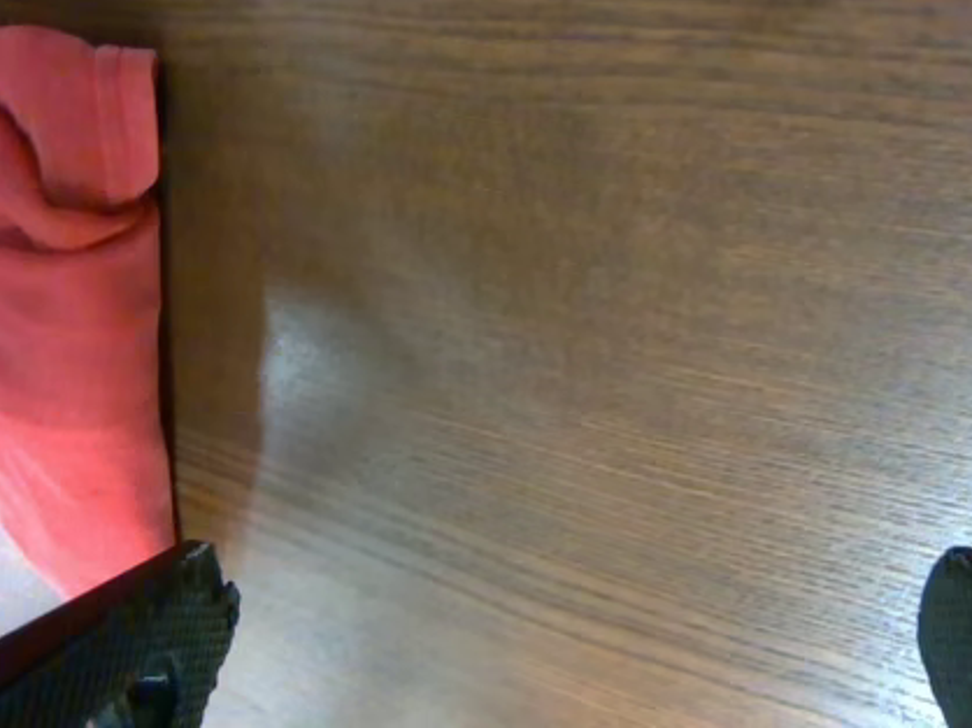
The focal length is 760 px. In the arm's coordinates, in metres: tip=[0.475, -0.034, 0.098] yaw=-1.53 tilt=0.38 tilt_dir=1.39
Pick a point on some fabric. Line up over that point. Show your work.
Fabric: pixel (1, 298)
Where the gripper would land: (730, 314)
Offset right in the picture ≈ -0.224 m
Offset up in the picture ≈ -0.014 m, after correcting for the viewing angle (in raw pixels, the point is above the landing spot)
Picture right, in the arm's axes = (cos(yaw), sin(yaw)) = (cos(-1.53), sin(-1.53)) = (0.041, -0.999)
Picture up, in the arm's axes = (-sin(yaw), cos(yaw)) = (0.999, 0.041)
Move = offset right × picture right + offset up × picture up = -0.224 × (0.041, -0.999) + (-0.014) × (0.999, 0.041) = (-0.023, 0.223) m
Target = tip + move = (0.475, -0.034) + (-0.023, 0.223) = (0.452, 0.189) m
Distance to move = √((-0.023)² + 0.223²) = 0.224 m
Already lined up (within 0.02 m)? 0.224 ≥ 0.02, so no
